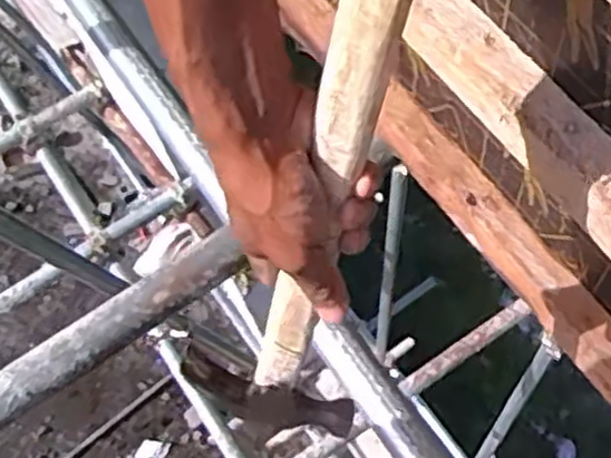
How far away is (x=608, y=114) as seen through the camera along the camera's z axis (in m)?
0.52

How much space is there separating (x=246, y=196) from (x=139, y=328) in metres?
0.41

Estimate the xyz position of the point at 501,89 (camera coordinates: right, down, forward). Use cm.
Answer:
(13.9, -9.9, 55.2)

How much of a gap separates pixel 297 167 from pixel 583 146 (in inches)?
8.88

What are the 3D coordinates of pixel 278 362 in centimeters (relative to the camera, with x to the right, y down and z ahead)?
(-1.6, 8.8, 53.0)

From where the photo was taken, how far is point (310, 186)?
41.1 cm

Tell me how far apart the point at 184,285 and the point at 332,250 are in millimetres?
365

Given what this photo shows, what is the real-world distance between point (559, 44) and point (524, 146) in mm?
76

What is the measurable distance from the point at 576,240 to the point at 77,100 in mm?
2090

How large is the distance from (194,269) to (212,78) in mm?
438

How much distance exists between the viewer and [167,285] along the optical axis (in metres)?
0.79

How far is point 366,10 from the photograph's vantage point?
14.21 inches

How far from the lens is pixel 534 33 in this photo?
1.765ft

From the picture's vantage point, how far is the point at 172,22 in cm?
36.2

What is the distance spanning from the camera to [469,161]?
74.5 cm

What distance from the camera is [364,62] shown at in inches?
14.84

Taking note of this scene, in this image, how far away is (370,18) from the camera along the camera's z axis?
36.2 centimetres

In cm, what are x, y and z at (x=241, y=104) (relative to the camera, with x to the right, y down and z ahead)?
(-2.8, -5.9, 38.5)
